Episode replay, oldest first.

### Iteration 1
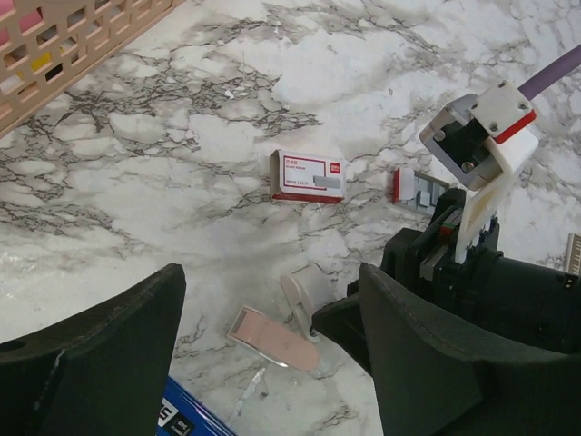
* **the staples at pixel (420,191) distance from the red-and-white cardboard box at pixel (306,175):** 13.8 centimeters

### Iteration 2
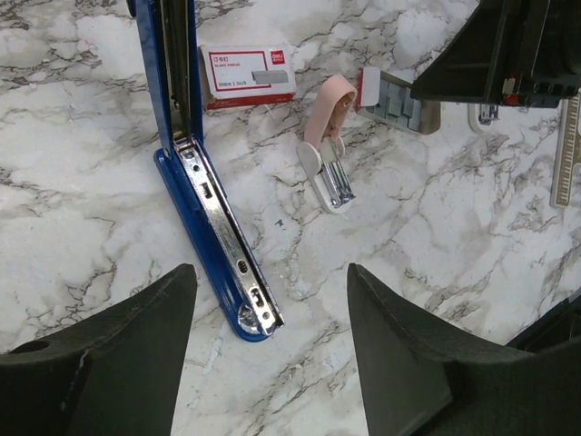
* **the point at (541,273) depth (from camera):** 44.8 centimeters
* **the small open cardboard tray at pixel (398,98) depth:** 35.1 centimeters

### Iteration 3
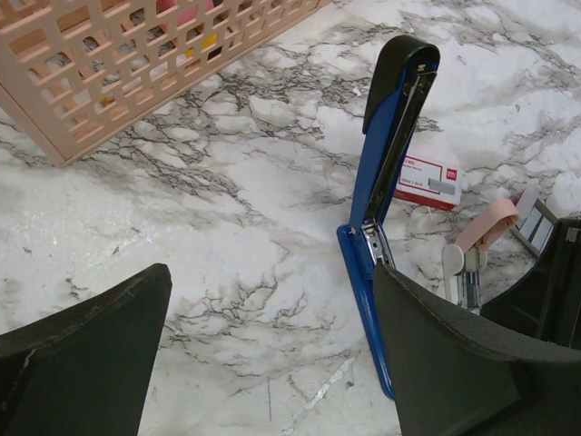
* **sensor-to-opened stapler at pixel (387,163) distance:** 25.8 centimeters
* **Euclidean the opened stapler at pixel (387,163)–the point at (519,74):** 26.8 centimeters
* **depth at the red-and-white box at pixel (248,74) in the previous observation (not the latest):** 28.0 centimeters
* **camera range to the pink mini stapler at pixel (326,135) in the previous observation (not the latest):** 29.3 centimeters
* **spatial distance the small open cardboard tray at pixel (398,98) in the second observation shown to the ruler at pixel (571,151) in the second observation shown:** 26.5 centimeters
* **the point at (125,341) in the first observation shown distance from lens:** 9.2 centimeters
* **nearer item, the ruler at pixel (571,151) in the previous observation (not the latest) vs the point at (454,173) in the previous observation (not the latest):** the point at (454,173) in the previous observation (not the latest)
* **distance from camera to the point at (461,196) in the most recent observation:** 37.1 centimeters
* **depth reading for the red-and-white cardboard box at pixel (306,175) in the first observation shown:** 34.2 centimeters
